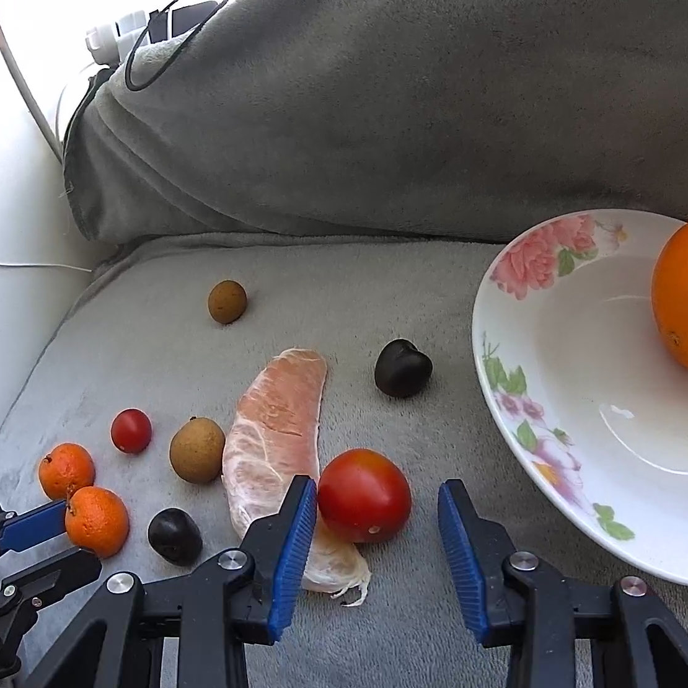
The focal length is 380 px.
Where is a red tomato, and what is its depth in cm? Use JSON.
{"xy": [365, 496], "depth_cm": 11.2}
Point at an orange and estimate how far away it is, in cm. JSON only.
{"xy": [97, 519], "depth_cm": 13.8}
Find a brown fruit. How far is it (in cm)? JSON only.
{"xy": [196, 445], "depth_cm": 14.9}
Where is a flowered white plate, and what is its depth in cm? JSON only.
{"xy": [648, 463], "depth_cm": 10.9}
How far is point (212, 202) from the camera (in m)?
0.26
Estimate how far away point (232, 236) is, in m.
0.29
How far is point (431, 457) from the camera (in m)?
0.14
